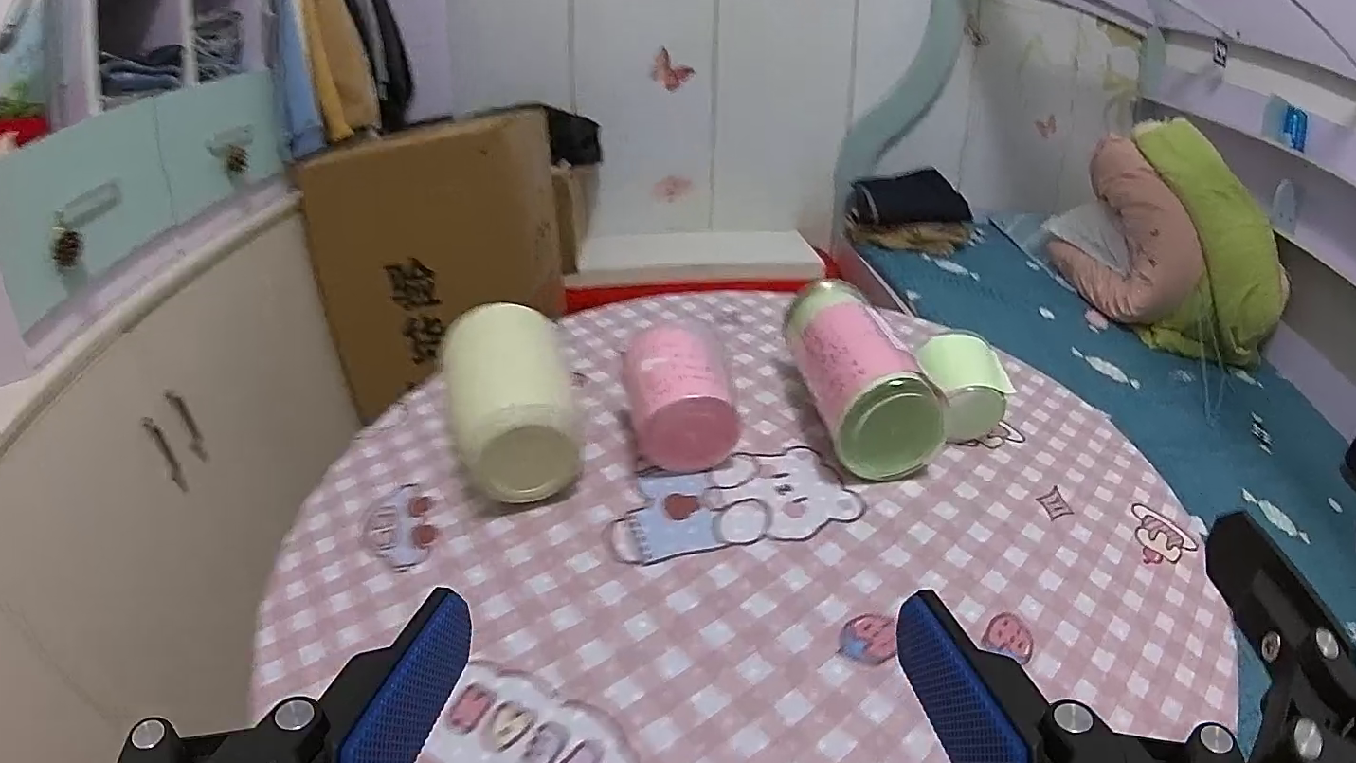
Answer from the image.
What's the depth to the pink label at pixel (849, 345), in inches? 12.5
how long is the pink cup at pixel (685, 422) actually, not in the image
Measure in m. 0.089
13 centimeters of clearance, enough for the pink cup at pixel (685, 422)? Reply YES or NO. YES.
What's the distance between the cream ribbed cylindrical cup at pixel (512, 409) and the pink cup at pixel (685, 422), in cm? 9.1
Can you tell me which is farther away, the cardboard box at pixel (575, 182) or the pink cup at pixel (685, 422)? cardboard box
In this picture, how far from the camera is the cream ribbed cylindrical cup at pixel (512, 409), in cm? 27.4
